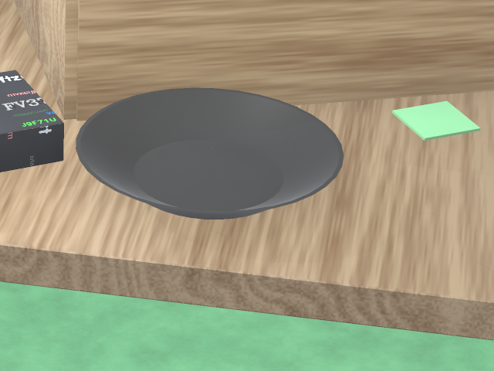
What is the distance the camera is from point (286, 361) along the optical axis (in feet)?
9.173

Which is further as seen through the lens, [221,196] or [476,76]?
[476,76]

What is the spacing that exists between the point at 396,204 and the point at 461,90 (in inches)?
7.21

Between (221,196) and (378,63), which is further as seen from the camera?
(378,63)

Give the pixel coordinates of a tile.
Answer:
(435, 120)

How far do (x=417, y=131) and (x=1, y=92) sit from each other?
0.961ft

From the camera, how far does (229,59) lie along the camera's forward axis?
1.380 m

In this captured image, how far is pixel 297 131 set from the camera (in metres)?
1.339

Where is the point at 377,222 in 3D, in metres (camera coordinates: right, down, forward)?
(0.085, 0.024, 1.270)

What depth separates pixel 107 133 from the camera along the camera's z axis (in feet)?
4.331

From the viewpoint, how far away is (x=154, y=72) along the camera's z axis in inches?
53.89

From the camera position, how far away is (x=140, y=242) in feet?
4.037

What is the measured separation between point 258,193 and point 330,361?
154.0 cm

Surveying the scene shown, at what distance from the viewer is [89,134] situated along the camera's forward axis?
1.305 meters

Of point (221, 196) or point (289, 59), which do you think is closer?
point (221, 196)

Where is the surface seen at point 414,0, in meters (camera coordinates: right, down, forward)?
(0.120, -0.132, 1.397)

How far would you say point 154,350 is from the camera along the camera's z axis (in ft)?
9.188

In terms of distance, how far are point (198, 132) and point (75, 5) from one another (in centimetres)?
12.1
